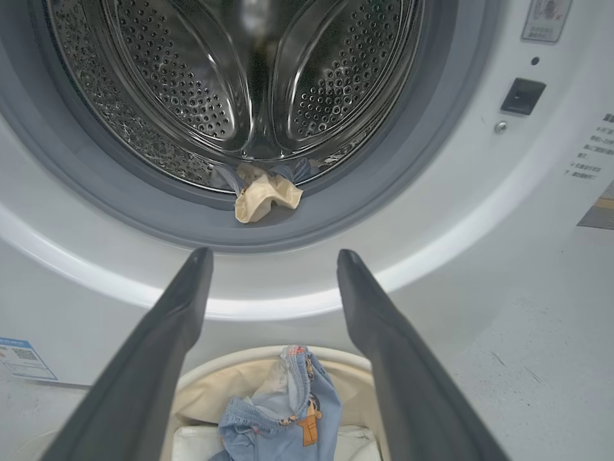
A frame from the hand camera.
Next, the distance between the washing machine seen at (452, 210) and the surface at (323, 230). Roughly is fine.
Roughly 11 cm in a straight line.
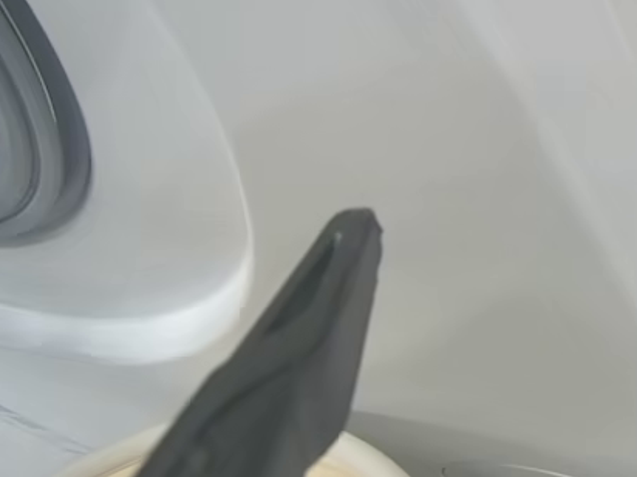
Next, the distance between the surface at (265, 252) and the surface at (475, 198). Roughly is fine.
Roughly 9 cm in a straight line.
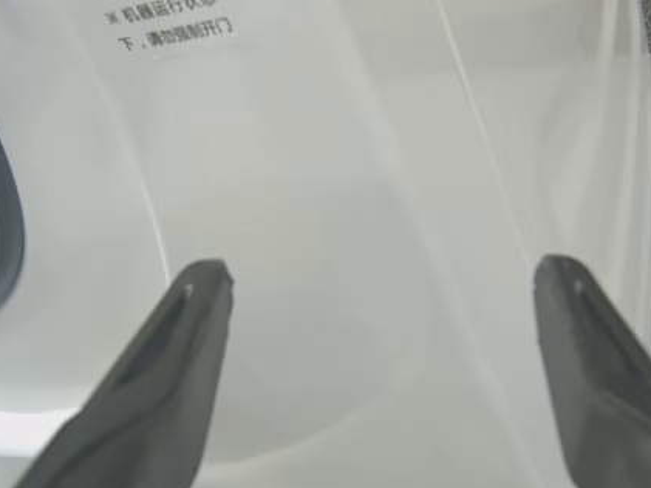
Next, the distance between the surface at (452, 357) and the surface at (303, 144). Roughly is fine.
Roughly 8 cm in a straight line.
